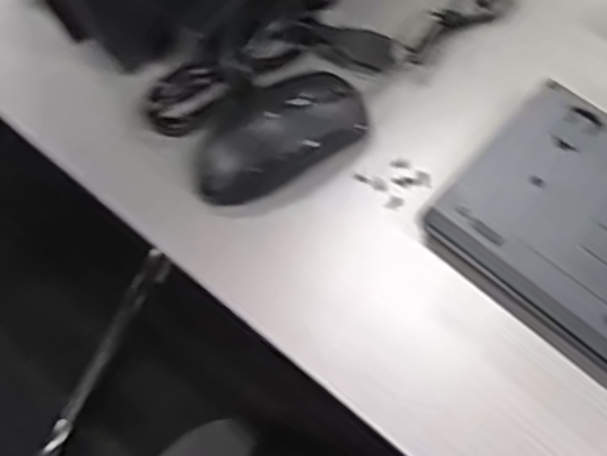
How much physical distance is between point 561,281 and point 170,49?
0.306m

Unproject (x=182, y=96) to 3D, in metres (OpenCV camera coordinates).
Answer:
(-0.071, -0.082, 0.499)

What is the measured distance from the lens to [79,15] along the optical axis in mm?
535

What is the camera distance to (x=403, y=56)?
50.4 centimetres

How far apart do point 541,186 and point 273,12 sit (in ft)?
0.682

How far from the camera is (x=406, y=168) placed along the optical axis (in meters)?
0.471

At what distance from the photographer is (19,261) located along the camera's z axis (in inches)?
53.47

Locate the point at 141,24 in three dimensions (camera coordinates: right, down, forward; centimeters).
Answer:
(-10.2, -13.6, 53.6)

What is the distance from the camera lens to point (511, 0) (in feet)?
1.675

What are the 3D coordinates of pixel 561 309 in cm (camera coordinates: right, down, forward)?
(13.8, 4.4, 39.3)

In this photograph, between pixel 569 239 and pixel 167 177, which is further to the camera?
pixel 167 177

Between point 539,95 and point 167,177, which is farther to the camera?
point 167,177

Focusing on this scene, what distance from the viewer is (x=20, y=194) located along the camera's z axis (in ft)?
4.245

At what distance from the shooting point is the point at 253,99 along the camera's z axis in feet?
1.585

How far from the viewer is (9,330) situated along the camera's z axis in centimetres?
139.2

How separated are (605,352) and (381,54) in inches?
9.79

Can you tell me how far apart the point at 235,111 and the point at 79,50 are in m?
0.137

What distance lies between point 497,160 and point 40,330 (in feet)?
3.707

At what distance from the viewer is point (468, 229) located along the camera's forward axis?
0.415m

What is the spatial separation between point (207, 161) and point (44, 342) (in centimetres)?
102.6
